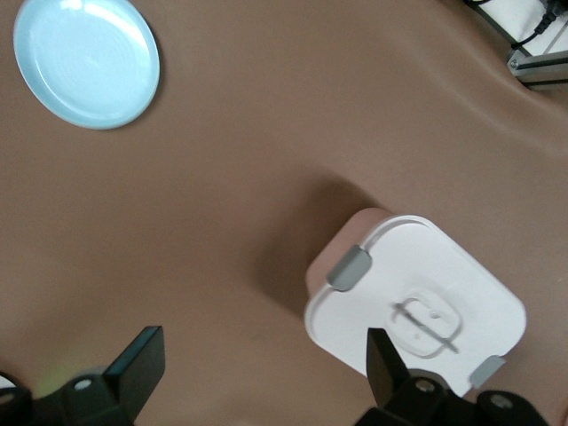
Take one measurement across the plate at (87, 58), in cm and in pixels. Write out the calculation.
Physical span ≈ 18.6 cm
Edge pixels: (18, 64), (159, 64)
Span in the image = 159 − 18 = 141 px
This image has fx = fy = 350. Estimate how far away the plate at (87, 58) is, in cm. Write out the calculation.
Distance from the camera = focal length × physical span / span in the image = 350 × 18.6 / 141 = 46.2 cm
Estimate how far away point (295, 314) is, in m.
0.655
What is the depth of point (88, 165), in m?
0.527
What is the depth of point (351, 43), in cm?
52.7
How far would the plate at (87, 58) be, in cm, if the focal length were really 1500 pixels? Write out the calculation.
Distance from the camera = focal length × physical span / span in the image = 1500 × 18.6 / 141 = 197.9 cm
